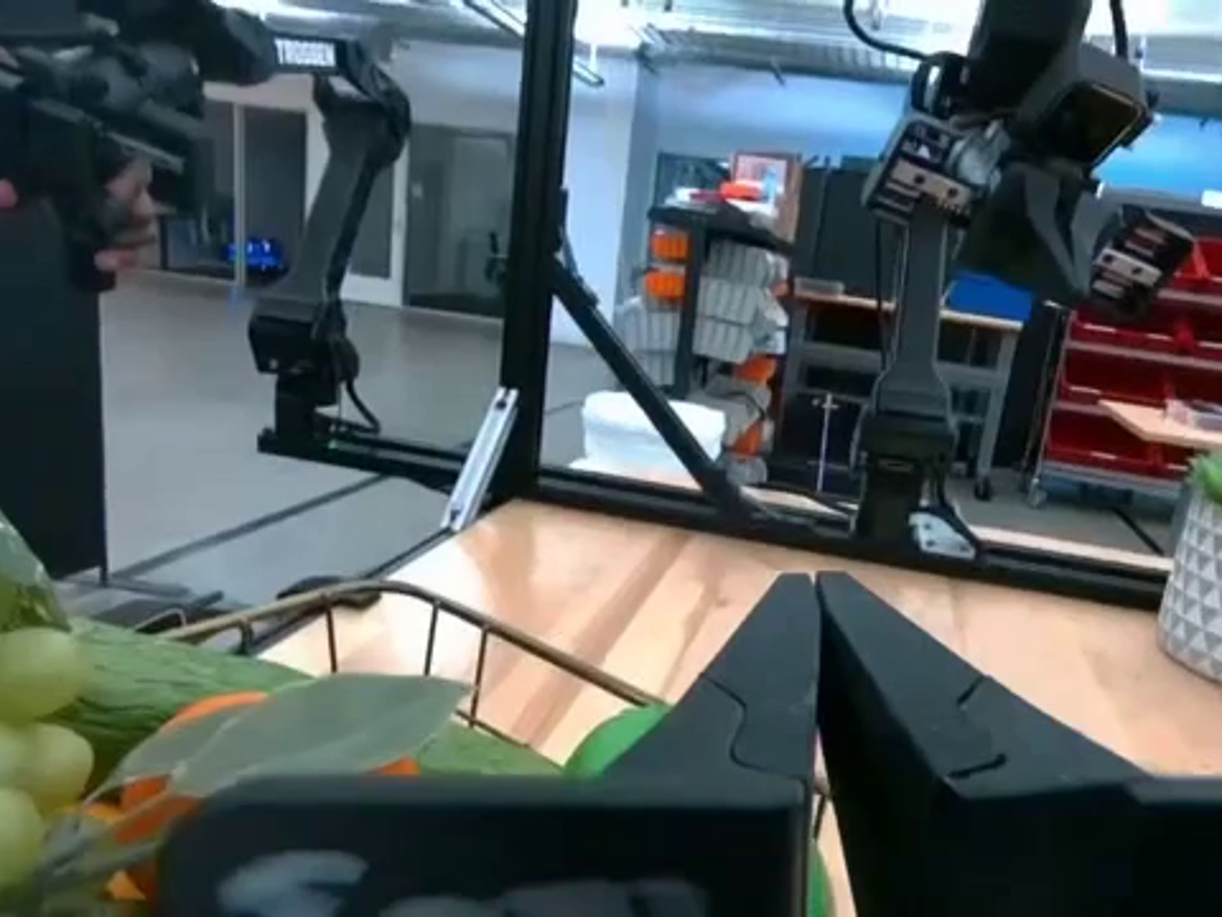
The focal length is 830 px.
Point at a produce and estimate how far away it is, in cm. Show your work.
Location: (16, 676)
Edges: (5, 635), (5, 719)
Apparent size = 719 − 635 = 84 px
Real size ≈ 1.5 cm
Distance from the camera = focal length × real size ÷ apparent size = 830 × 1.5 ÷ 84 = 14.8 cm
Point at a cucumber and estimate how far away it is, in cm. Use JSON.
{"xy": [156, 673], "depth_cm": 20.1}
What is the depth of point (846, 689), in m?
0.083
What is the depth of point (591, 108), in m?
5.080
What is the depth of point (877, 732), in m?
0.073
